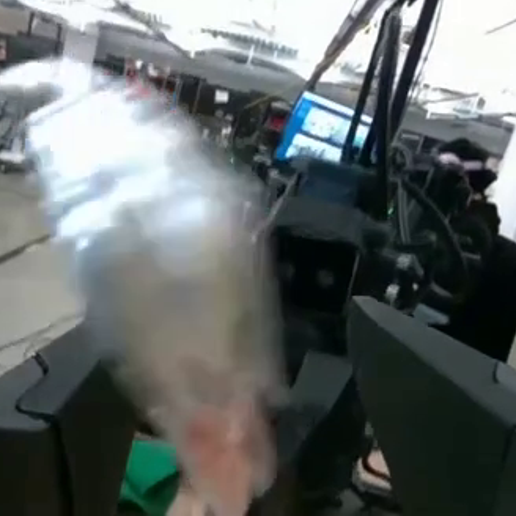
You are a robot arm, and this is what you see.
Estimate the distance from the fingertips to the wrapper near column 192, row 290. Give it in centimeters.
2.8 centimeters.
